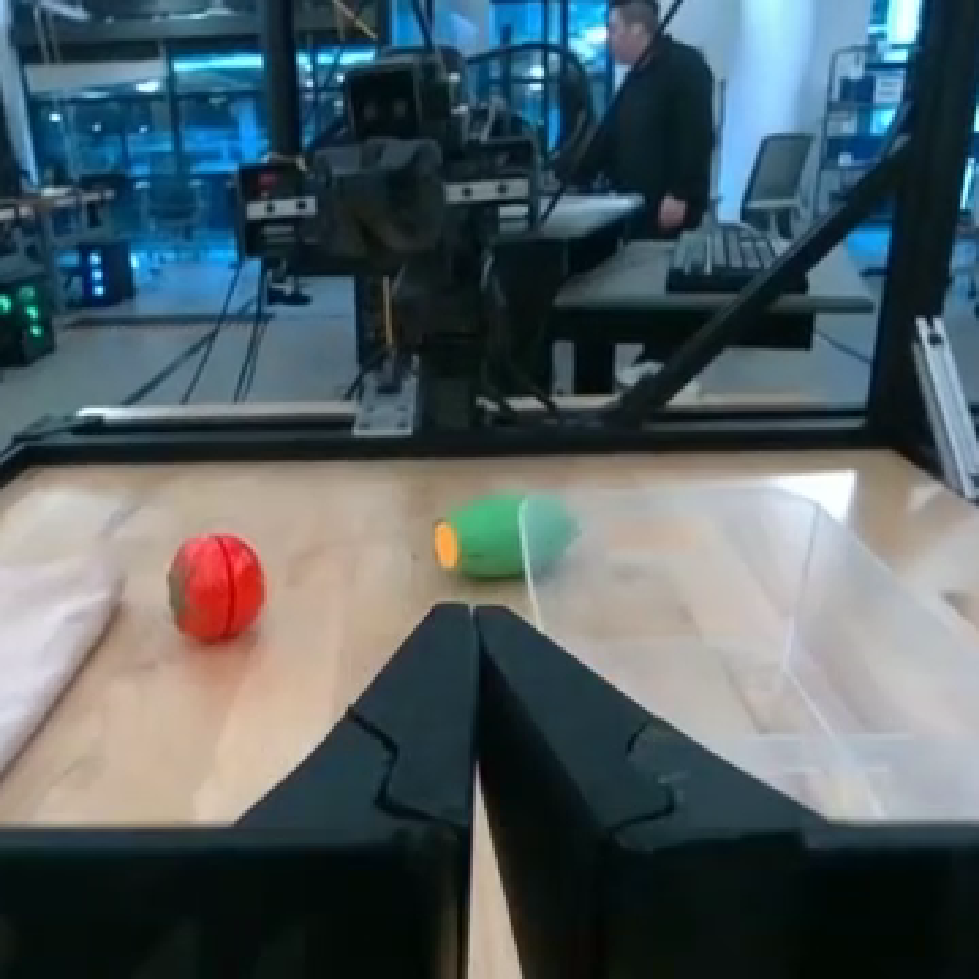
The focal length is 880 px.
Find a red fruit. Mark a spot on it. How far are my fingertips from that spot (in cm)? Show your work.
Where the fingertips would meet: at (480, 653), depth ≈ 11.0 cm
Red fruit: at (213, 572), depth ≈ 44.5 cm
Ahead = object depth - fingertip depth = 44.5 - 11.0 = 33.5 cm
Right of the fingertips ≈ -10.4 cm
Down from the fingertips ≈ 1.8 cm
Distance = √(ahead² + right² + down²) = √(33.5² + (-10.4)² + 1.8²) = 35.1 cm
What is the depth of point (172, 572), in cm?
45.5
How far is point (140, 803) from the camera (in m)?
0.351
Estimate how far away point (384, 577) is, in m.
0.527
